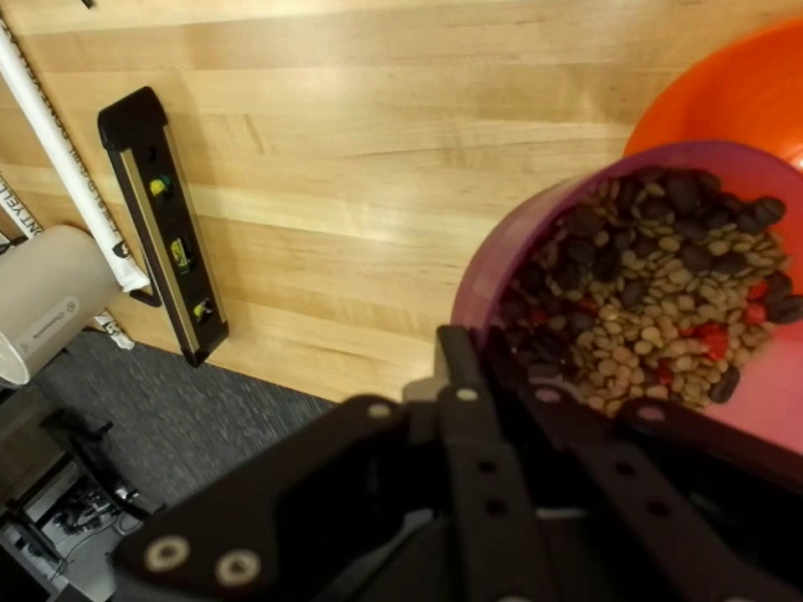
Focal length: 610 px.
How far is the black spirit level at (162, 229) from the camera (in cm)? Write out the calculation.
Real size ≈ 4.3 cm
Edges: (138, 238), (194, 218)
Apparent size = √((194 - 138)² + (238 - 218)²) = 59 px
Distance = focal length × real size / apparent size = 610 × 4.3 / 59 = 44.5 cm
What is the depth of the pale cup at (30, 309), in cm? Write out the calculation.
Real size ≈ 9.2 cm
Edges: (0, 256), (56, 355)
Apparent size = √((56 - 0)² + (355 - 256)²) = 114 px
Distance = focal length × real size / apparent size = 610 × 9.2 / 114 = 49.2 cm
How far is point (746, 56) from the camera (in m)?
0.213
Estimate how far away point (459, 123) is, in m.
0.300
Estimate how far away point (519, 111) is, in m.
0.282
